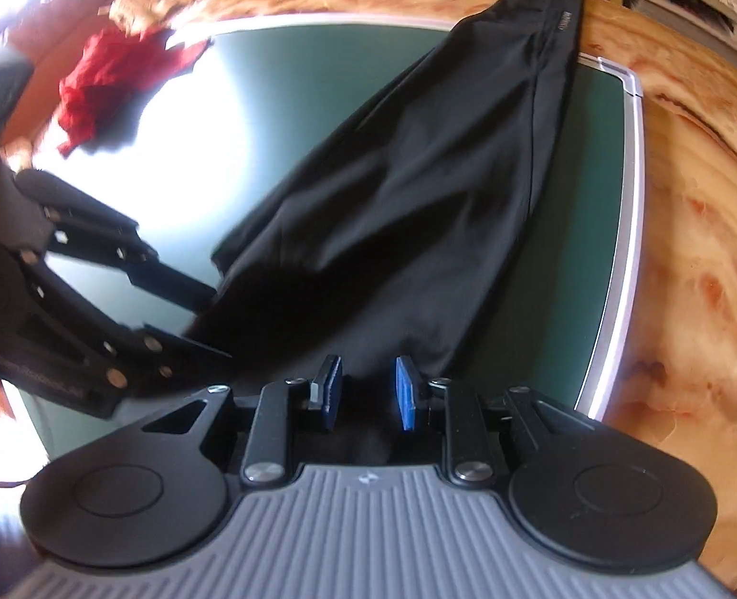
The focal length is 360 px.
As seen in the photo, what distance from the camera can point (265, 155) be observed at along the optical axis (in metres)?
0.228

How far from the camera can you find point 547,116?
0.616ft

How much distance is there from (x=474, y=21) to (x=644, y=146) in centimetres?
17.6

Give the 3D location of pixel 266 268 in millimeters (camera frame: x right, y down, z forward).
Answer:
(-53, -16, 180)

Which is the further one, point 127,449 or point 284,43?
point 284,43

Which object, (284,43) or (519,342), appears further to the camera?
(284,43)

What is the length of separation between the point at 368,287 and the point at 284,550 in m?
0.138

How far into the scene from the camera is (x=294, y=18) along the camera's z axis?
0.309m

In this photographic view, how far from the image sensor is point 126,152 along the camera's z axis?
28.9cm

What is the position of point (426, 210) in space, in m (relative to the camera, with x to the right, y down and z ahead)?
(0.030, -0.047, 0.180)

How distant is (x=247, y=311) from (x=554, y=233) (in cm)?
16.8

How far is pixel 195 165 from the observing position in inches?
9.63

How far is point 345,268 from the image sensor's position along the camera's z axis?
174mm

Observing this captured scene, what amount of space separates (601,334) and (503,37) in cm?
23.9

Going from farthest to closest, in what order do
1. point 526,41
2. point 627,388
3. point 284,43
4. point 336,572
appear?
1. point 284,43
2. point 526,41
3. point 627,388
4. point 336,572

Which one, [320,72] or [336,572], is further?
[320,72]

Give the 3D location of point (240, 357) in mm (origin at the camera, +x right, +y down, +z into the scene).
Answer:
(-65, 29, 171)

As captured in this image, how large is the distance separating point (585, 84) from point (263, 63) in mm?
290

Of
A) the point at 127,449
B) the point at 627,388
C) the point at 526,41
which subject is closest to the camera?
the point at 127,449

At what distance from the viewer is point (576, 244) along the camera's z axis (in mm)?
171

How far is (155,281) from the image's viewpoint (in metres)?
0.161

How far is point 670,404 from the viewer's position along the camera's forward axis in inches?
5.41
